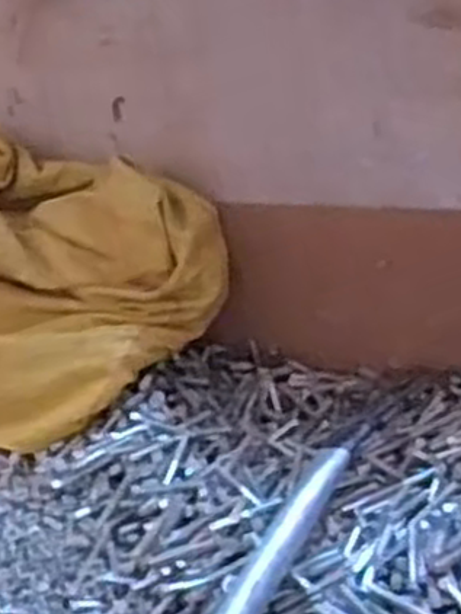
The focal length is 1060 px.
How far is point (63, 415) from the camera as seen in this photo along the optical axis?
0.833 metres

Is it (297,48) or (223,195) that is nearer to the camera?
(297,48)

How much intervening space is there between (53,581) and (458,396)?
1.097 feet

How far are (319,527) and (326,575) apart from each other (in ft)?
0.141

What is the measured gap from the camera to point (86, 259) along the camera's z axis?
880 mm

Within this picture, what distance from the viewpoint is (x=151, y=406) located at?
2.853ft

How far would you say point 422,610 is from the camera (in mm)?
656

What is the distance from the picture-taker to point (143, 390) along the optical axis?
879mm

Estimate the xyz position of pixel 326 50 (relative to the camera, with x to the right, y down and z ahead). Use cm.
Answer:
(7.1, -19.1, 79.4)

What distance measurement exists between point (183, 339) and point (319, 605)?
0.297 m

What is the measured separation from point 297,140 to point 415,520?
1.027 ft

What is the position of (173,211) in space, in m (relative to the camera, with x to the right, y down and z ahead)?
(-0.047, -0.078, 0.868)

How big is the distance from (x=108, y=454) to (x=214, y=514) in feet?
0.381

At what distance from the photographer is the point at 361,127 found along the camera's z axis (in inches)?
31.85

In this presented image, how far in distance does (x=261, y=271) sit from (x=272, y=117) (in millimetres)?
140

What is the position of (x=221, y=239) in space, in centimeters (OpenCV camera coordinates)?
(-0.8, -5.6, 88.4)

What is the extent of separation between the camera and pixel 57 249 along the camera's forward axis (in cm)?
88.8

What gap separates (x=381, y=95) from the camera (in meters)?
0.786

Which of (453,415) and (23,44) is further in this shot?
(23,44)

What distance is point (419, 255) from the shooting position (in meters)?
0.827
